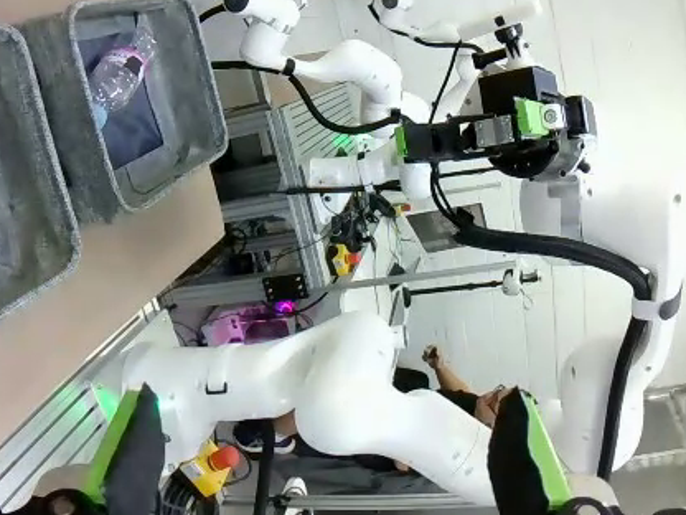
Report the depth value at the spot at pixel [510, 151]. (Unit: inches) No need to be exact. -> 18
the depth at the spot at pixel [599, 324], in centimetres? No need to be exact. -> 360
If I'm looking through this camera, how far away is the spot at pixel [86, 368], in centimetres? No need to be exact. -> 79
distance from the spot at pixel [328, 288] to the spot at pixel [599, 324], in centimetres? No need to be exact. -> 234
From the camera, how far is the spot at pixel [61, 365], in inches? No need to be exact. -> 22
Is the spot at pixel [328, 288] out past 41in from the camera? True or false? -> True.
